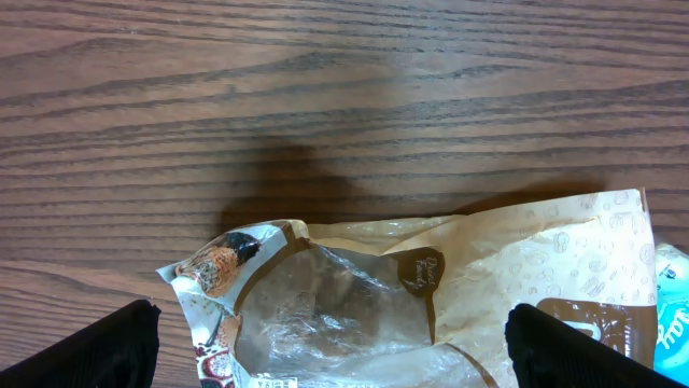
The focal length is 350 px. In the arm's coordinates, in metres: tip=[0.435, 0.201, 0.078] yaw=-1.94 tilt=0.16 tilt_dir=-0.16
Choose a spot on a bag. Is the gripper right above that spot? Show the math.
Bag: pixel (324, 302)
Going straight down, the gripper lands at: (346, 236)
Gap right in the picture ≈ -0.009 m
Gap up in the picture ≈ -0.023 m
Picture right, in the arm's axes = (cos(yaw), sin(yaw)) = (cos(-1.94), sin(-1.94)) = (-0.361, -0.933)
Picture up, in the arm's axes = (-sin(yaw), cos(yaw)) = (0.933, -0.361)
Move = gap right × picture right + gap up × picture up = -0.009 × (-0.361, -0.933) + (-0.023) × (0.933, -0.361) = (-0.018, 0.017) m
New position = tip + move = (0.435, 0.201) + (-0.018, 0.017) = (0.417, 0.218) m
Distance to move = √((-0.018)² + 0.017²) = 0.025 m
Lined up (within 0.02 m)? 0.025 ≥ 0.02, so no
